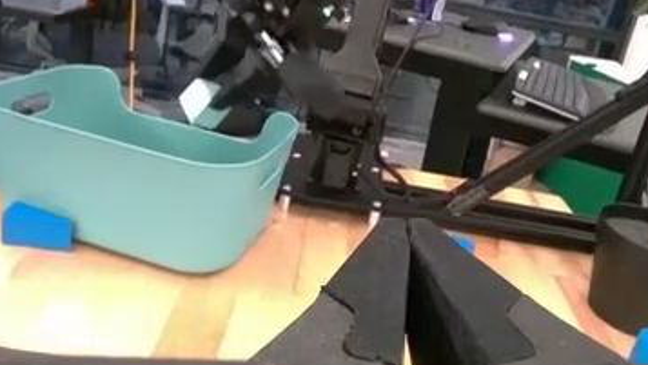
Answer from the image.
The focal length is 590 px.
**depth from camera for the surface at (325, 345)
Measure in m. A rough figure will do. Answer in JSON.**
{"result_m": 0.06}

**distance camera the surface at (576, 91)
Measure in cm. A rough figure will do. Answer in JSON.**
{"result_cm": 111}

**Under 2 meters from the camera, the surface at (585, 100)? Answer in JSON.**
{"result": true}

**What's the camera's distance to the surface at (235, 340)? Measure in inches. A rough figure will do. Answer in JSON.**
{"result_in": 19}

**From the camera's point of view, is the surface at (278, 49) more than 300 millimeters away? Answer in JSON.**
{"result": true}

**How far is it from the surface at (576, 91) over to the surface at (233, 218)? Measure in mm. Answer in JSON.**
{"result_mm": 848}

